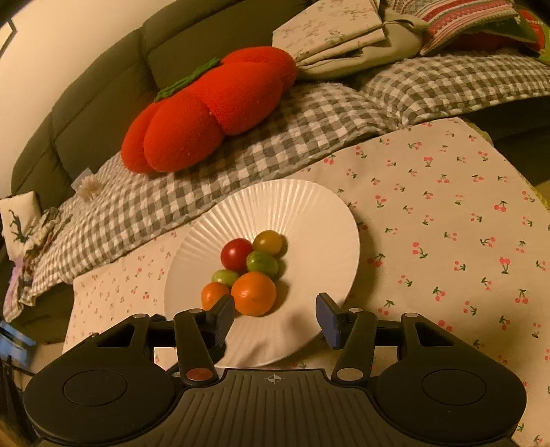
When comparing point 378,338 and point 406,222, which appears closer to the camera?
point 378,338

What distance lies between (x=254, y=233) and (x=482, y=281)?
0.809ft

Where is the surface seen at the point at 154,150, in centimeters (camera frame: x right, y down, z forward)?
(-18.0, -13.0, 33.5)

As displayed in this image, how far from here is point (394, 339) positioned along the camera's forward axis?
8.4 cm

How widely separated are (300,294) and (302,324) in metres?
0.039

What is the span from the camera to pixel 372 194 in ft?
0.917

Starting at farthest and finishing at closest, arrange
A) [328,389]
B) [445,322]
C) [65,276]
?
1. [65,276]
2. [445,322]
3. [328,389]

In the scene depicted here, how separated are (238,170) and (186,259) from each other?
0.153 metres

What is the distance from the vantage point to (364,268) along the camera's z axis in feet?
0.754

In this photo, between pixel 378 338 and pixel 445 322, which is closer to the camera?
pixel 378 338

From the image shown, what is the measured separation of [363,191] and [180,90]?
33.7 centimetres

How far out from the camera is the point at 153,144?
332 mm

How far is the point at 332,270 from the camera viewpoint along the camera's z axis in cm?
21.3

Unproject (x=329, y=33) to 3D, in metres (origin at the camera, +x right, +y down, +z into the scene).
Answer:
(0.108, -0.407, 0.385)

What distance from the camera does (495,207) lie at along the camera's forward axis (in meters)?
0.191

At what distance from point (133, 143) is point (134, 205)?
11.0 cm

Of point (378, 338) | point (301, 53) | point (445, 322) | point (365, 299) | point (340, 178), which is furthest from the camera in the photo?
point (301, 53)

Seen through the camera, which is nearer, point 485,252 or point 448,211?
point 485,252

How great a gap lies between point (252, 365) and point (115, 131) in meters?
0.949

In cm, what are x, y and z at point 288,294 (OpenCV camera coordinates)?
(1.2, 5.3, 23.9)

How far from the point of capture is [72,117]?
721 mm

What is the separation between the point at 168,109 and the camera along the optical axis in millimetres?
334

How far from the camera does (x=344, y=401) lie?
0.155ft
